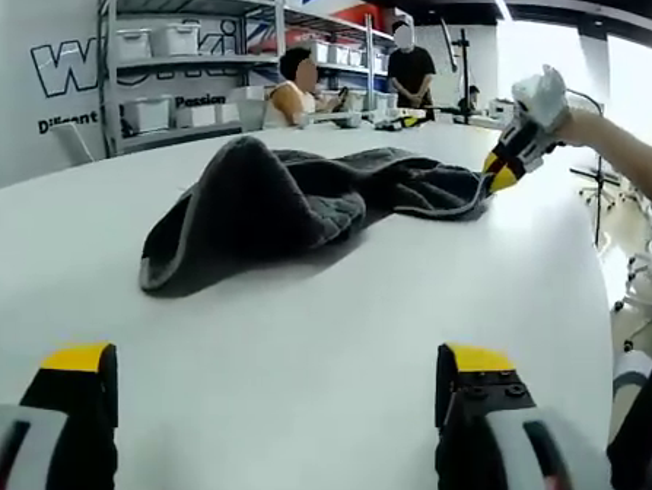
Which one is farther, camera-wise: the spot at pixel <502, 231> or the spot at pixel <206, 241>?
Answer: the spot at pixel <502, 231>
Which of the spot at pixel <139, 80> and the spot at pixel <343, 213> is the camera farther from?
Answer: the spot at pixel <139, 80>
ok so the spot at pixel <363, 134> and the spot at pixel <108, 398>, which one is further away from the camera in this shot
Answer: the spot at pixel <363, 134>
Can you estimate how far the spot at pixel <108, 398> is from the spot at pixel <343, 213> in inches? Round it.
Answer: 9 inches
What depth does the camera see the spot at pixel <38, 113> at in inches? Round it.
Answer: 55 inches
